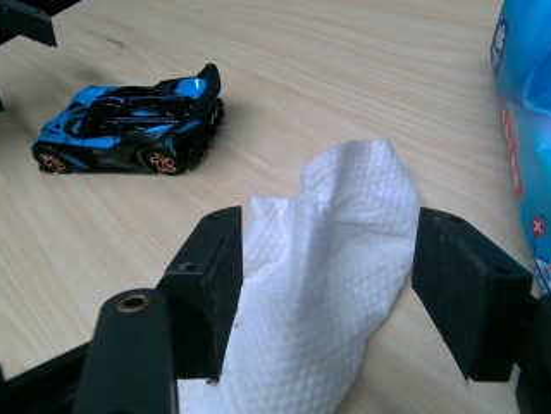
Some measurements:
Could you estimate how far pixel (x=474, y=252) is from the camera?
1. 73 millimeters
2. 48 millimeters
1

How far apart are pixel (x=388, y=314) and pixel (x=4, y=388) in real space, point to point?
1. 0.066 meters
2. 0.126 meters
2

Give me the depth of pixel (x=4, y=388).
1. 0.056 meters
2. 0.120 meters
1

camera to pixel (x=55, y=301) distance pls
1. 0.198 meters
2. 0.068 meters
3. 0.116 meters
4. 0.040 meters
1

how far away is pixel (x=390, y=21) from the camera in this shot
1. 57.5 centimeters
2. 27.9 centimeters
2

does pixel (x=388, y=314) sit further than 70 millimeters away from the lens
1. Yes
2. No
1

